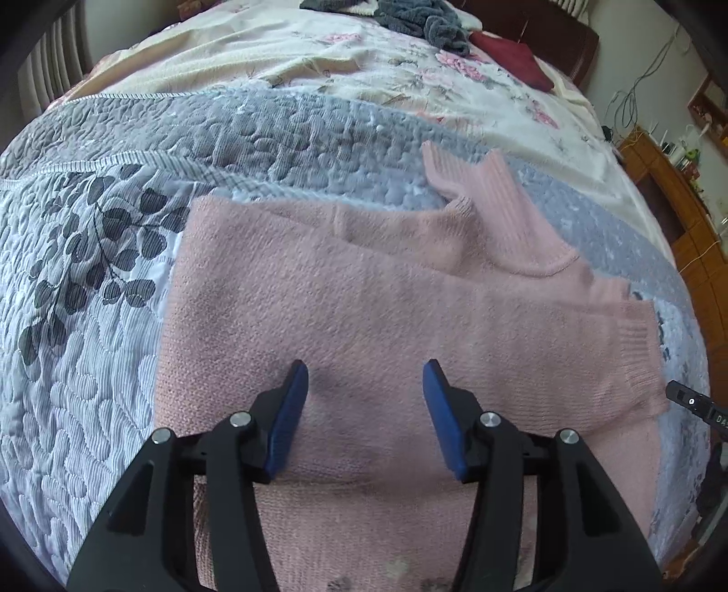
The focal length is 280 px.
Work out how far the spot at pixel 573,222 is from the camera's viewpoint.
I'd say 28.8cm.
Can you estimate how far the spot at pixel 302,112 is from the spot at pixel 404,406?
Around 25.7cm.
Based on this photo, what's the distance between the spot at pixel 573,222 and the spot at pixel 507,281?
My estimate is 19.7cm.
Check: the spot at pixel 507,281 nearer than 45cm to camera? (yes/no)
Yes
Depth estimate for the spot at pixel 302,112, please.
I'd say 21.7cm.
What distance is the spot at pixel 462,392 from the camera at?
9.5cm, roughly.
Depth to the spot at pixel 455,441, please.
Depth: 7.4cm.
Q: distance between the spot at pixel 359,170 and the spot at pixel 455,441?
Just about 22.8cm.
